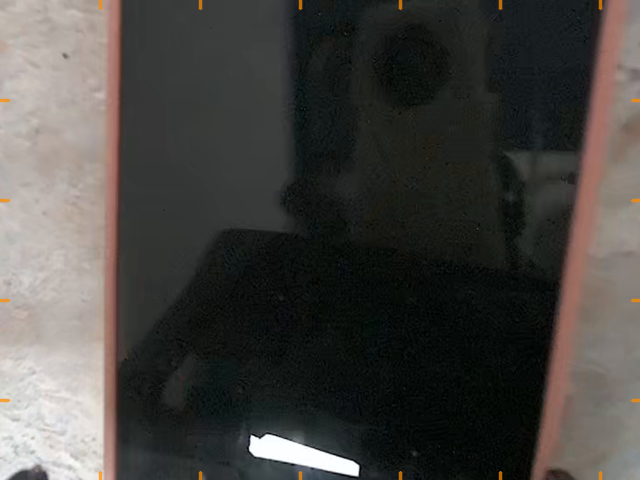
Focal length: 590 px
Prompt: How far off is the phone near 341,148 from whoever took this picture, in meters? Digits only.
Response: 0.089

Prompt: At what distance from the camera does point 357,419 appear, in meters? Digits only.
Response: 0.099

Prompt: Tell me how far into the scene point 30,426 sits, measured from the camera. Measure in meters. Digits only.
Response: 0.128

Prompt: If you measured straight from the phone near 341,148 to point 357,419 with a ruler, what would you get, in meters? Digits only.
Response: 0.041

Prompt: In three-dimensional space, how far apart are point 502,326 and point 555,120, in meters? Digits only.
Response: 0.029

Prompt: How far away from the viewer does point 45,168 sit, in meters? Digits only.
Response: 0.113

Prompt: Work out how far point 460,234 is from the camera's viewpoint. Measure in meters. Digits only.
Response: 0.089

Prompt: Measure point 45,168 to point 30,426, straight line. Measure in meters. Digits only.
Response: 0.053

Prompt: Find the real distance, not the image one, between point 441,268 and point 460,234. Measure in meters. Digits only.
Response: 0.006

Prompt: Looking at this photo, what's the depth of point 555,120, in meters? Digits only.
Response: 0.083

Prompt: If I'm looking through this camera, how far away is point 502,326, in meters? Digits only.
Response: 0.092

